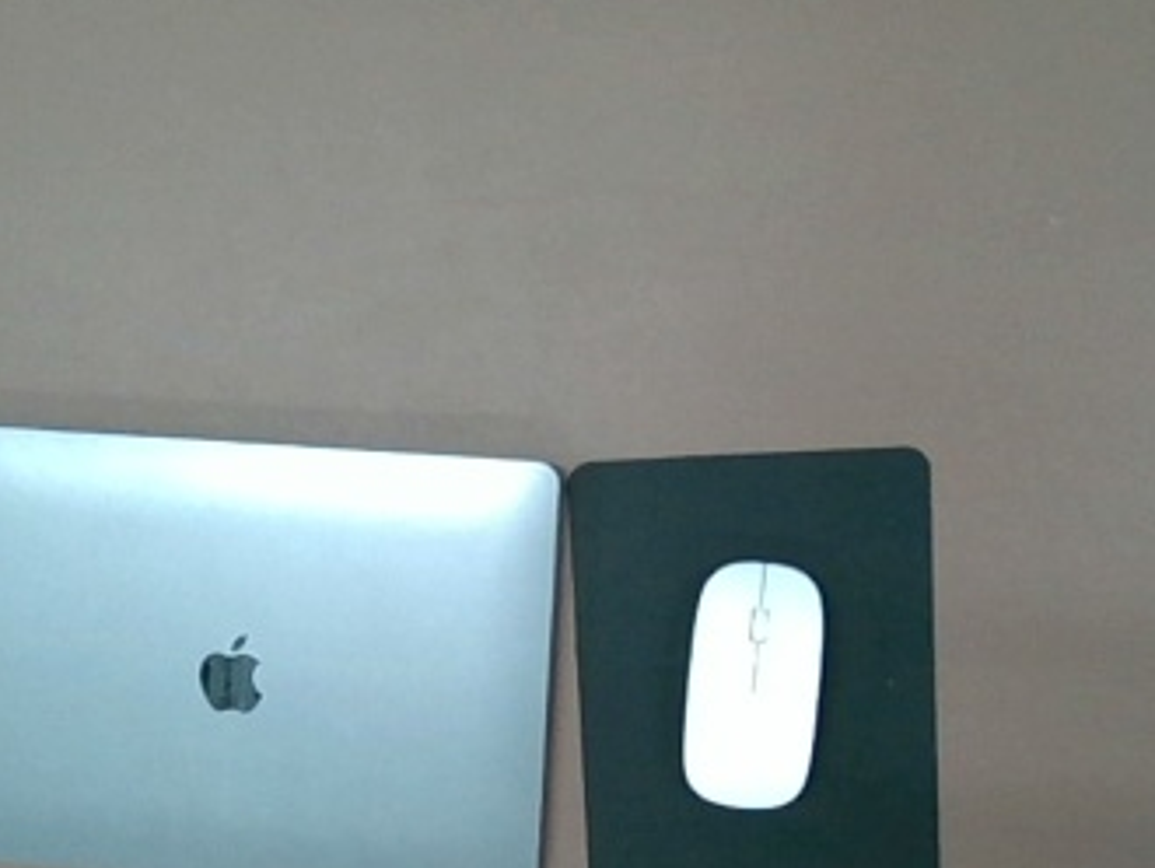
If the right half of the photo were blacked out, could you still see the lid near (239, 666)?
yes
After rotating the frame by 180°, which direction from the lid near (239, 666), right or left, would you look to find the mouse near (750, 680)?
left
